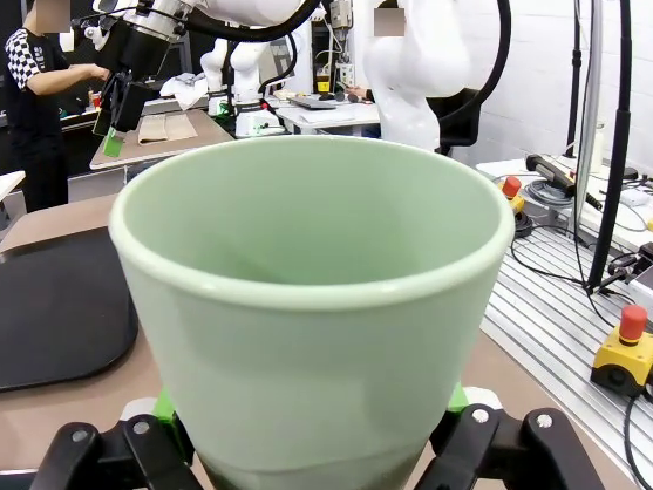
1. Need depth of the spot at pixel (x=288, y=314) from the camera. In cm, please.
5.8 cm
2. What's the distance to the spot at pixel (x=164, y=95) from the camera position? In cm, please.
369.0 cm
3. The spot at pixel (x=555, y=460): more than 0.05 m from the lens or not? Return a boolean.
true
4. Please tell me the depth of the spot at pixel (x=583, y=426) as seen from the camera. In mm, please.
412 mm
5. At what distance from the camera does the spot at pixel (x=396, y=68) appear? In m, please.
0.675 m
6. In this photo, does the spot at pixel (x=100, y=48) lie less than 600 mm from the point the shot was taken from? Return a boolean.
true
